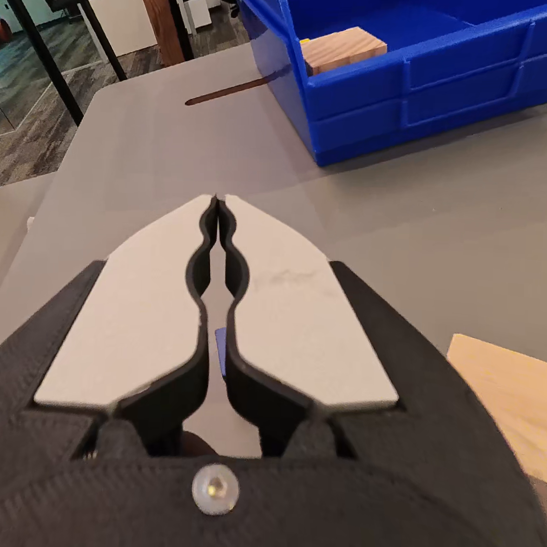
- Can you tell how far the spot at column 375, row 172 is from the camera?
(A) 1.255 m
(B) 0.598 m
(C) 0.285 m
- C
- Tell me the distance from the camera to the spot at column 467, row 288.
(A) 0.212 m
(B) 0.363 m
- A
- Say which is nearer to the lens: the spot at column 332, row 69 or the spot at column 513, row 412.
(A) the spot at column 513, row 412
(B) the spot at column 332, row 69
- A
- I need the depth offset of the spot at column 2, row 158 relative to the spot at column 376, row 41, please.
(A) 2.042 m
(B) 3.564 m
- A
